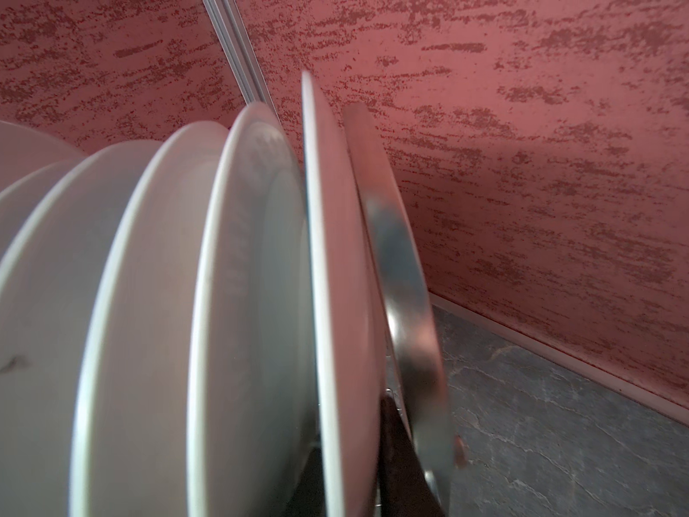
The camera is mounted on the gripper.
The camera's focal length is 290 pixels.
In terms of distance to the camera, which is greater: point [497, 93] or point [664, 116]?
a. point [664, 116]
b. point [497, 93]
b
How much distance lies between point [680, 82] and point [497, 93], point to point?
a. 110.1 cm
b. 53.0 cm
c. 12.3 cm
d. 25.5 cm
c
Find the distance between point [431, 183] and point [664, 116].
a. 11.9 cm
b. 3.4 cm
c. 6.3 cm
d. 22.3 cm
d
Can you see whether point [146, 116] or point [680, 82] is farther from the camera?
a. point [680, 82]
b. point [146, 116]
b
